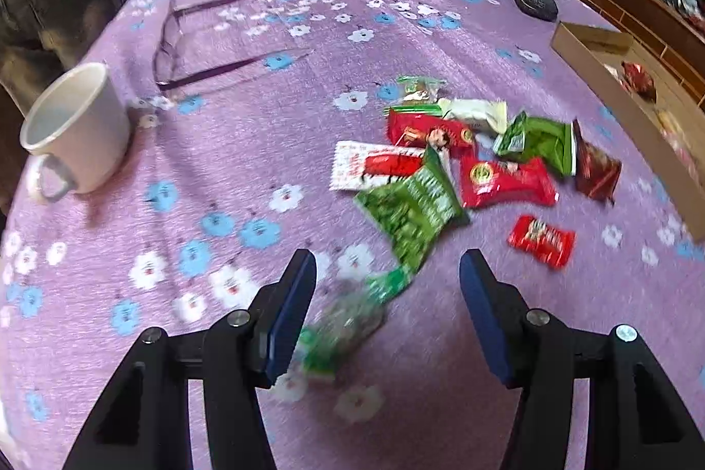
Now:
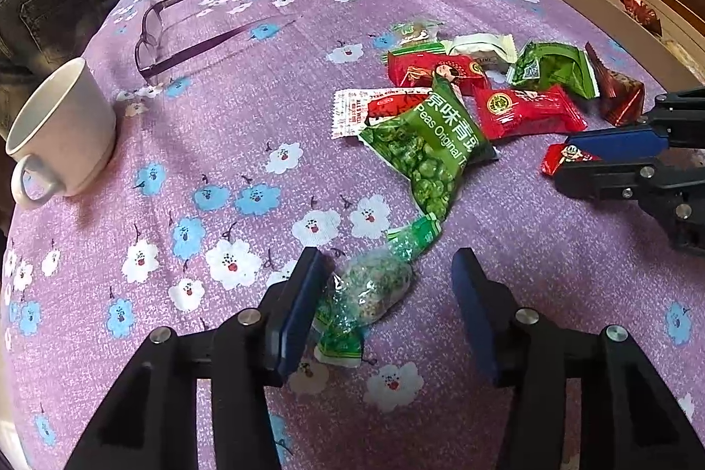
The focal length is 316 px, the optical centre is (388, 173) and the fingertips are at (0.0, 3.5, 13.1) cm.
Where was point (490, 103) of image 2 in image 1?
[473, 172]
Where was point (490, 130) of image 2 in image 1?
[469, 198]
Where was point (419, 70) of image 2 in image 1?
[415, 132]
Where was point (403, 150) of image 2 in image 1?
[390, 213]
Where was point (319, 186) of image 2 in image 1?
[315, 229]
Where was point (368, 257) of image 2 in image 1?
[348, 297]
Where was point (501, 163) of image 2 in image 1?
[474, 227]
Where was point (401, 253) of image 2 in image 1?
[376, 296]
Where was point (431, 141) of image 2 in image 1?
[414, 208]
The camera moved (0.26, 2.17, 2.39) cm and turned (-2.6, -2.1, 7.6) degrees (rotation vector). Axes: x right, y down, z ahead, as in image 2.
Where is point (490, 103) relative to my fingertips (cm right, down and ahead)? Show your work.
Match in image 1: (473, 172)
Lens distortion: too large to triangulate
Depth ≈ 16.1 cm
Right of the camera ≈ 5.5 cm
Down from the camera ≈ -3.8 cm
Offset = (right, down, depth) - fingertips = (5.5, -3.8, 16.1) - (0.0, 3.5, 13.1) = (5.5, -7.3, 3.0) cm
Is that point where the fingertips would close? no
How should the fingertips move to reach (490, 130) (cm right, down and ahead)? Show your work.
Match in image 1: (469, 198)
Lens distortion: small
With the camera's turn undone = (469, 198) rotated by (2.6, 2.1, -7.6) degrees = (483, 172)
Shift in y = 172 - 130 = 42 px
Pixels from centre = 172 - 173 = -1 px
Depth = (focal length * move down - pixels from centre * move ahead) / shift = (316 * 2.17 - (-1) * 2.39) / 42 = (685.72 - (-2.39)) / 42 = 688.11 / 42 = 16.4 cm
Right of the camera ≈ 5.5 cm
Down from the camera ≈ -2.3 cm
Offset = (right, down, depth) - fingertips = (5.5, -2.3, 16.4) - (0.0, 3.5, 13.1) = (5.5, -5.8, 3.3) cm
Is that point where the fingertips would close? no
